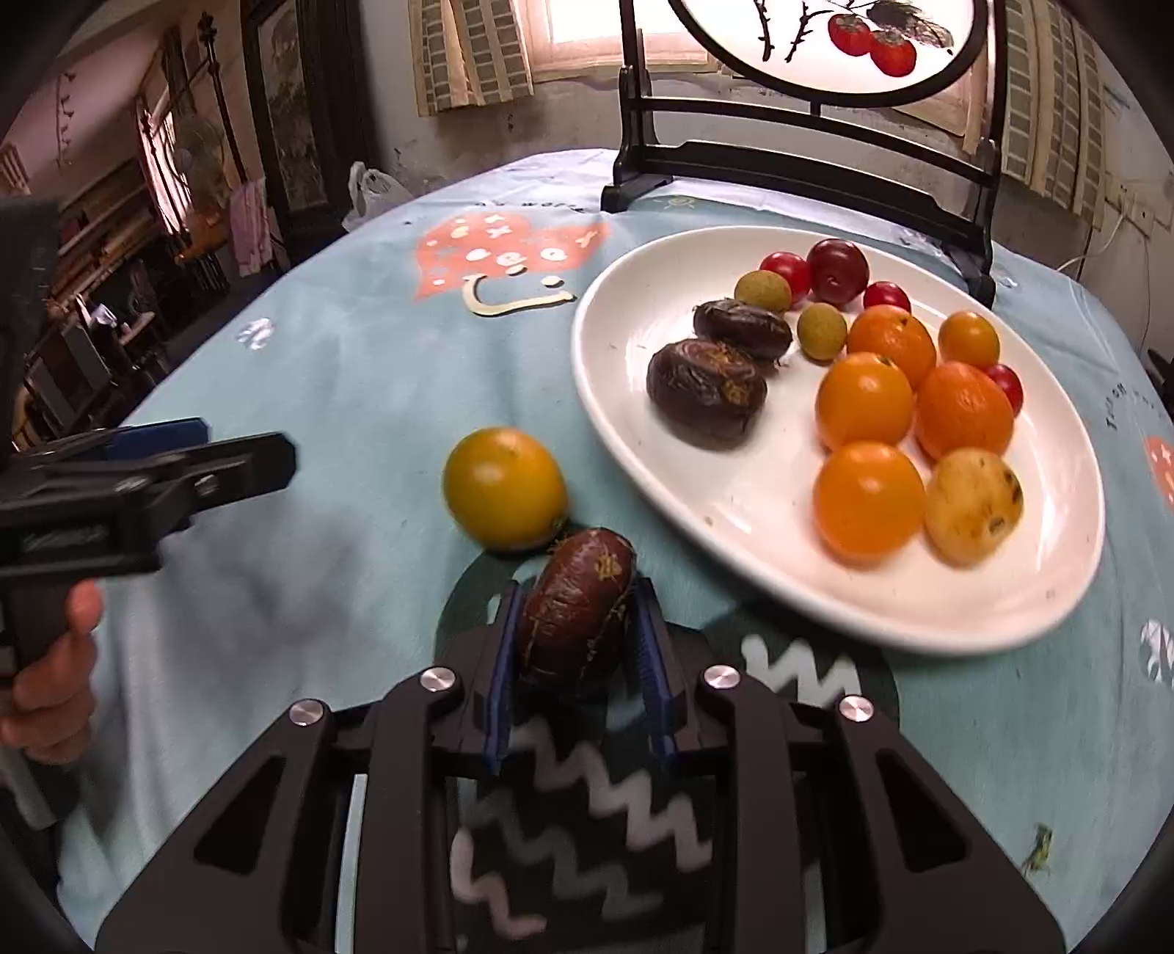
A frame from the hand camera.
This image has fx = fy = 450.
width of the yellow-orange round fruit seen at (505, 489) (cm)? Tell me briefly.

Roughly 3.7 centimetres.

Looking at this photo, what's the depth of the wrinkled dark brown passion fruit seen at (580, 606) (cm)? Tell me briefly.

Maybe 10.3 centimetres.

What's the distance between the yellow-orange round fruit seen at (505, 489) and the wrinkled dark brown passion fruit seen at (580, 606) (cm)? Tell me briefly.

roughly 4.3 centimetres

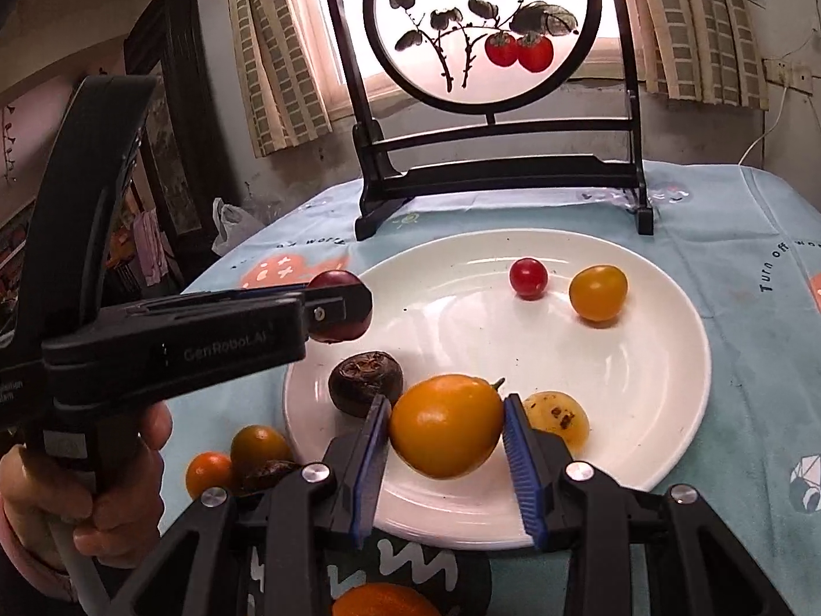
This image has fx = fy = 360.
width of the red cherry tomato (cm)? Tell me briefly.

Roughly 2.9 centimetres.

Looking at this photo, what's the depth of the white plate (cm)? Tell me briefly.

Maybe 13.1 centimetres.

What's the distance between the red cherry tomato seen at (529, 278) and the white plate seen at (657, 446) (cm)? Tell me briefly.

roughly 15.4 centimetres

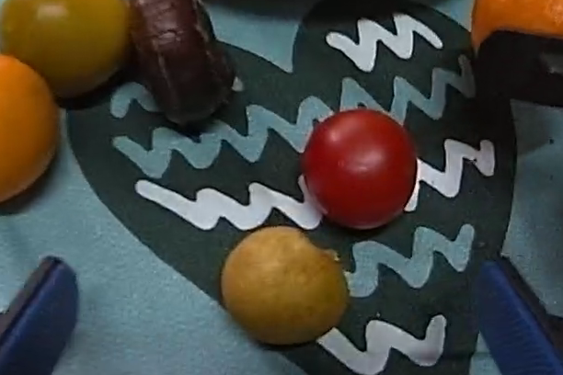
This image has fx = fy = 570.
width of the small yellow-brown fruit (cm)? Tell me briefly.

Roughly 2.8 centimetres.

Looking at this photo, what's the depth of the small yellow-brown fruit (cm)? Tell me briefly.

Maybe 11.6 centimetres.

